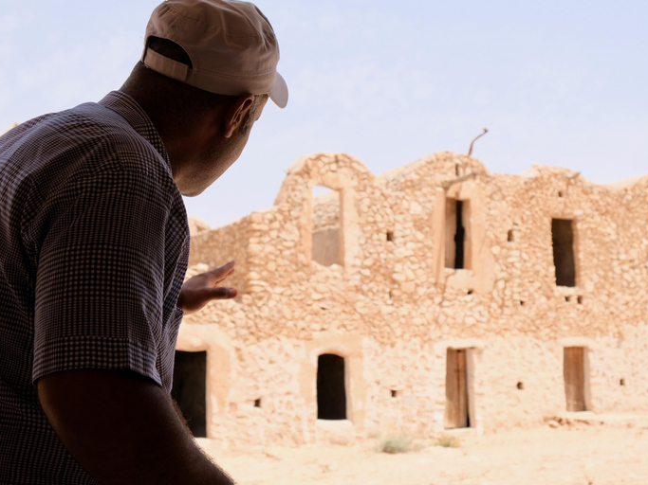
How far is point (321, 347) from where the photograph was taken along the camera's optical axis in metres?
10.3

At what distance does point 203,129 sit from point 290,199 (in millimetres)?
9220

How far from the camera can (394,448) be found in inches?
381

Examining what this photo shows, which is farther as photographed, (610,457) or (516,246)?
(516,246)

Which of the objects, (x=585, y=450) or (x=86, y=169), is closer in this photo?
(x=86, y=169)

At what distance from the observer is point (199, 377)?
11764 mm

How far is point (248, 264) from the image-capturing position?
9883 mm

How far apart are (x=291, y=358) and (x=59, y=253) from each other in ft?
30.8

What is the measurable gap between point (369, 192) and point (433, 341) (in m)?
2.92

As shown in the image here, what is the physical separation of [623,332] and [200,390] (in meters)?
9.05

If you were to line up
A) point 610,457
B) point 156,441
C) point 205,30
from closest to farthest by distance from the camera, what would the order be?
point 156,441, point 205,30, point 610,457

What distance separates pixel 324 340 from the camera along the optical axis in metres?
10.4

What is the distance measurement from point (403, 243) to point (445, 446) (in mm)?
3522

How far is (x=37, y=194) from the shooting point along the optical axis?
31.8 inches

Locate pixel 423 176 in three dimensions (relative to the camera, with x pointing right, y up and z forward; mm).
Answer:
(1858, 1230, 11817)

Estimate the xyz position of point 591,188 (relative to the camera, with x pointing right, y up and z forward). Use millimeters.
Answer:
(5829, 1189, 13881)

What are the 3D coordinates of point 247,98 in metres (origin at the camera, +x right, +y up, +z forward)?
(-0.14, 0.26, 1.11)

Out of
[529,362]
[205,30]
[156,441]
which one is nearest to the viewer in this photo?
[156,441]

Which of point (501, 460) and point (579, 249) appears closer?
point (501, 460)

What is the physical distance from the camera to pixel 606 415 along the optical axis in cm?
1301

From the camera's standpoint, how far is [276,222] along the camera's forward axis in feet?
33.3

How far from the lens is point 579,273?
1354cm

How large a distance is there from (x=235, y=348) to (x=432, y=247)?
4220mm
